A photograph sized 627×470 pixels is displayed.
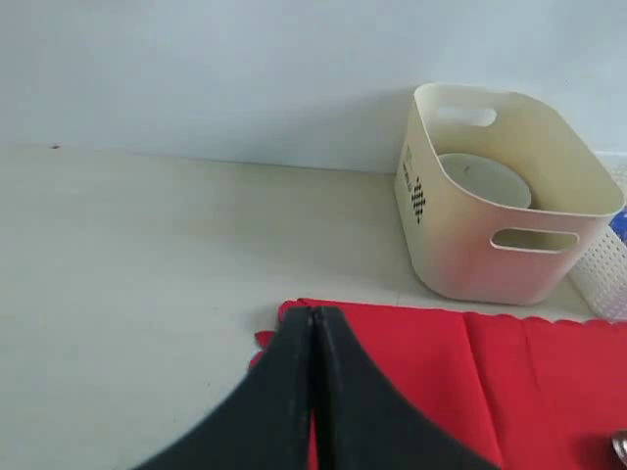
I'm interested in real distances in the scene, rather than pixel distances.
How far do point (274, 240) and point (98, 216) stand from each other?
0.653ft

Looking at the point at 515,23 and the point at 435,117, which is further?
the point at 435,117

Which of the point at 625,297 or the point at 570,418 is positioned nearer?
the point at 570,418

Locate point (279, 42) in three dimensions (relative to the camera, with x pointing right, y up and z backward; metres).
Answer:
(-0.036, 0.190, -0.541)

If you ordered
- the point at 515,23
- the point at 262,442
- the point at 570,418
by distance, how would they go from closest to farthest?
1. the point at 262,442
2. the point at 570,418
3. the point at 515,23

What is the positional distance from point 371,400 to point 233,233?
1.586 ft

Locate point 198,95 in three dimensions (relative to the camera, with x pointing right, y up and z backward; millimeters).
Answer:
(-136, 141, -582)

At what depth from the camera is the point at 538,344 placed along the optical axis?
471 millimetres

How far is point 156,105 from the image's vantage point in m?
0.589

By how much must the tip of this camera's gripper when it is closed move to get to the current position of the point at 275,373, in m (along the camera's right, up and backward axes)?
(-0.008, 0.004, 0.036)

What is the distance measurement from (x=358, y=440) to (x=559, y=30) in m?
0.599

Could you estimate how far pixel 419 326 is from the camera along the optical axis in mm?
467

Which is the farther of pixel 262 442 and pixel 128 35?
pixel 128 35

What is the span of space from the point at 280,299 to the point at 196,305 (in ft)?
0.269

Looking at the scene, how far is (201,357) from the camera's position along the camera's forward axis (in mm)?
424

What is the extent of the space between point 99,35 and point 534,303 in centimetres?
54.8

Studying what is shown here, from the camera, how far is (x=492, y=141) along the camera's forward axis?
0.643 meters

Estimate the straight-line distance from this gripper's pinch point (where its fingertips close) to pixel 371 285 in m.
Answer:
0.400

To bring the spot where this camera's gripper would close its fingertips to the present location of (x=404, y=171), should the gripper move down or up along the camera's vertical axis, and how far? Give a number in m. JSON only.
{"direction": "up", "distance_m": 0.081}

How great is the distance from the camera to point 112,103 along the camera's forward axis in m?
0.586

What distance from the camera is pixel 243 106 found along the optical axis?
595 millimetres

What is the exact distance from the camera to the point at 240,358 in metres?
0.428

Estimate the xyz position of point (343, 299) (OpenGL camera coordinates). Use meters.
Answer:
(0.033, -0.088, -0.493)

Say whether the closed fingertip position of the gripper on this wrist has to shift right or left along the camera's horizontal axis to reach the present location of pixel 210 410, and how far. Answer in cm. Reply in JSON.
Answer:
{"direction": "left", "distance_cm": 8.3}

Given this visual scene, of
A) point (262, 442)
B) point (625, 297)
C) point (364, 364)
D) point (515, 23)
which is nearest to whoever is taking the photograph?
point (262, 442)

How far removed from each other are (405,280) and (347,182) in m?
0.179

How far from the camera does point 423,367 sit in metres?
0.433
